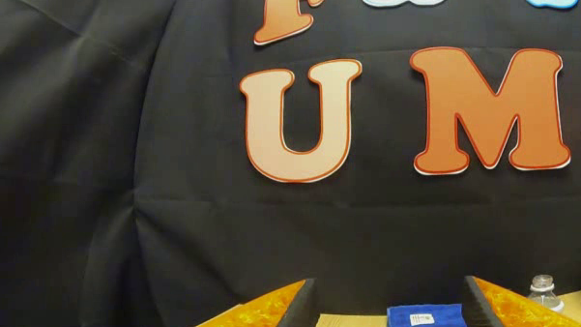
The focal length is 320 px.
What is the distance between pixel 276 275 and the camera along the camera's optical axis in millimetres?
751

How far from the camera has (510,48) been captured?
1.732 ft

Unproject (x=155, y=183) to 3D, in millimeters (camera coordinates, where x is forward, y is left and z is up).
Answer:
(830, 396, -65)

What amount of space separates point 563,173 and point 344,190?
49.7cm

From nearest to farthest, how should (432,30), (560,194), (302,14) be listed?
1. (560,194)
2. (432,30)
3. (302,14)

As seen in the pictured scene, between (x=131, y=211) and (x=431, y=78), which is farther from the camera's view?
(x=131, y=211)

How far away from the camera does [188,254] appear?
809mm

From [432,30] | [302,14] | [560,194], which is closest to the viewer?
[560,194]

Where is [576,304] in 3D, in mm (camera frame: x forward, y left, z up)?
(419, -628, -410)

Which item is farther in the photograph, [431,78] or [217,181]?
[217,181]

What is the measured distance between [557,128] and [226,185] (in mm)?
808

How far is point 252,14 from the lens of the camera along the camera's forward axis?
0.824 metres

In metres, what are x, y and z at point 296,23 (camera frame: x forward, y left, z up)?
(0.759, 0.008, 0.421)

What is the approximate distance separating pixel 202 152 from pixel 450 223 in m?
0.653

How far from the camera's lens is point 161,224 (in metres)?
0.814

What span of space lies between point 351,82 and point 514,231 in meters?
0.537

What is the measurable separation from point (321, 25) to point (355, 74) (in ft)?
0.654

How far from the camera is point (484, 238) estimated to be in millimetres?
547

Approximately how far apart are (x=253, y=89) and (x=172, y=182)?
1.188ft

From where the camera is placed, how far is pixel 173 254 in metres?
0.809

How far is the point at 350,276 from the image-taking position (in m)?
0.683

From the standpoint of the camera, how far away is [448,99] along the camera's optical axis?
0.586 meters

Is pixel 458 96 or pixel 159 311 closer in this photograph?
pixel 458 96
